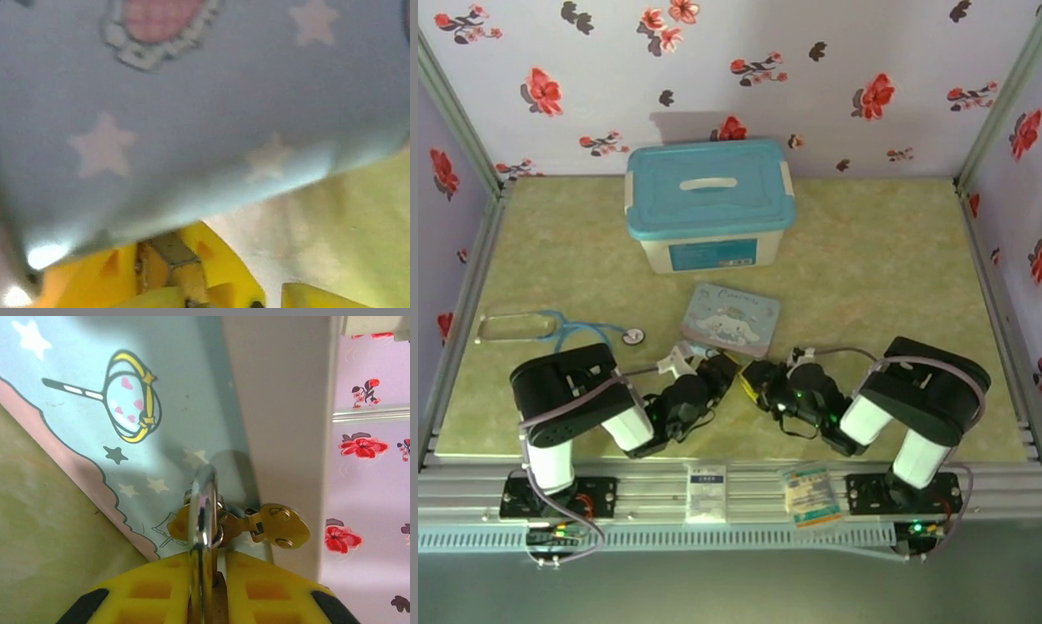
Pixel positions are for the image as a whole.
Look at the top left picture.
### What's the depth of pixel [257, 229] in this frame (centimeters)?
16.0 cm from the camera.

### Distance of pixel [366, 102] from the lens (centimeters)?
Maybe 6.0 cm.

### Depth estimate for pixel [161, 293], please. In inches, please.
Looks like 3.4 in.

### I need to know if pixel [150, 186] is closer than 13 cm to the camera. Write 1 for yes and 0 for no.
1

